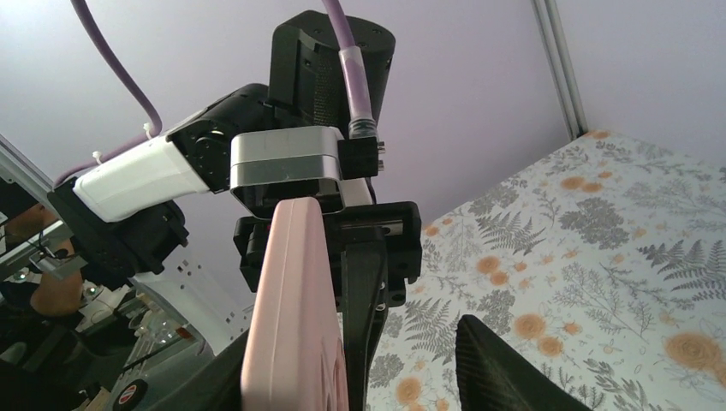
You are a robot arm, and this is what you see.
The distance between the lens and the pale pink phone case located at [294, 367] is 65 mm.
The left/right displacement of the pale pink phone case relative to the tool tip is 14 mm left.
